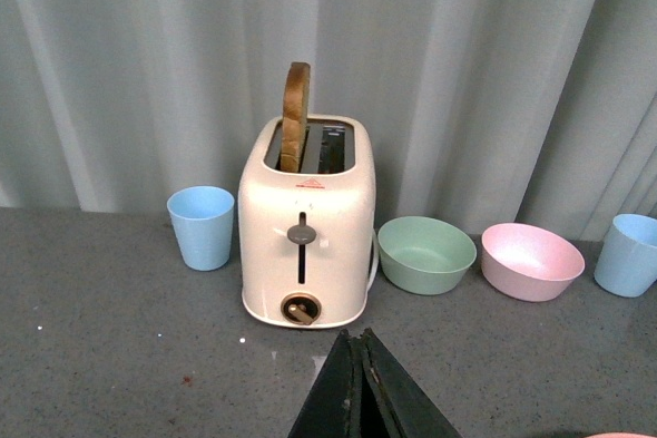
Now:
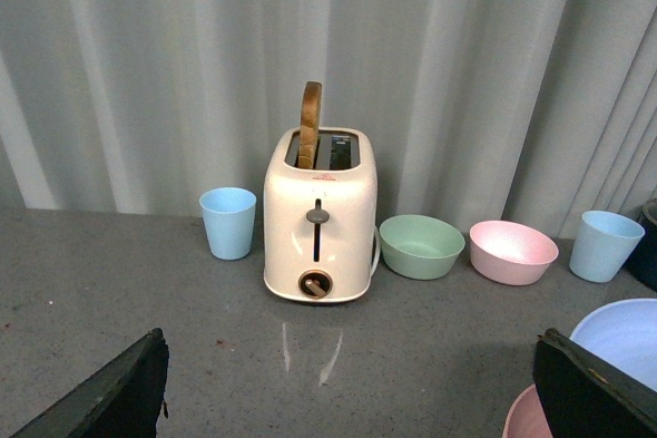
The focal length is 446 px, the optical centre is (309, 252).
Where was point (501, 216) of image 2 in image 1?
[517, 215]
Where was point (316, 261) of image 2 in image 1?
[301, 283]
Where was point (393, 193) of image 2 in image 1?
[394, 188]
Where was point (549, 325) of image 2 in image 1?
[573, 356]
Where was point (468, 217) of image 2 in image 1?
[479, 215]
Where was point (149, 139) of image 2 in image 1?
[113, 128]
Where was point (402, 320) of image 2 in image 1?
[403, 348]
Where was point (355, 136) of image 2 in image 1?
[351, 127]
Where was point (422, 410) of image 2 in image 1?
out of view
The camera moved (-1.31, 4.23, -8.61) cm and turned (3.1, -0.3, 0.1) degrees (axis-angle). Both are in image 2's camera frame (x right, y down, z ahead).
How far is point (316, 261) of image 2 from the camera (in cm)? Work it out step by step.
Same point in image 1: (301, 283)
Lens distortion: small
With the camera's turn undone = (301, 283) rotated by (-3.1, 0.3, -0.1) degrees = (303, 307)
Shift in y = 307 - 261 = 46 px
Pixels from centre = 307 - 252 = 55 px
Depth = (focal length * move down - pixels from centre * move ahead) / shift = (446 * 4.23 - 55 * (-8.61)) / 46 = (1886.58 - (-473.55)) / 46 = 2360.13 / 46 = 51.3 cm
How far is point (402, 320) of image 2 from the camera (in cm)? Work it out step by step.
Same point in image 1: (403, 348)
Lens distortion: small
With the camera's turn undone = (403, 348) rotated by (-3.1, 0.3, -0.1) degrees = (407, 374)
Shift in y = 374 - 320 = 54 px
Pixels from centre = 374 - 252 = 122 px
Depth = (focal length * move down - pixels from centre * move ahead) / shift = (446 * 4.23 - 122 * (-8.61)) / 54 = (1886.58 - (-1050.42)) / 54 = 2937 / 54 = 54.4 cm
